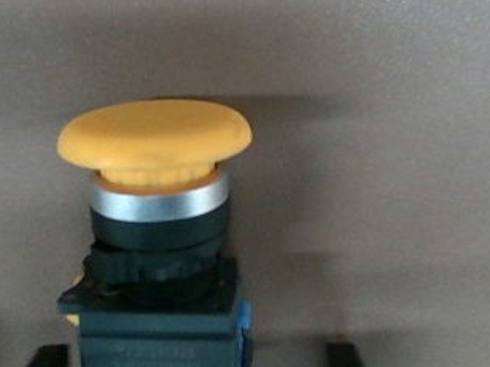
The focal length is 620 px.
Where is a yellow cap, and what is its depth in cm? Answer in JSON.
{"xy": [164, 143], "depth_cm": 12.3}
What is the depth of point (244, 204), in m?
0.151
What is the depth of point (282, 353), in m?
0.159
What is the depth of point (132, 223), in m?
0.125
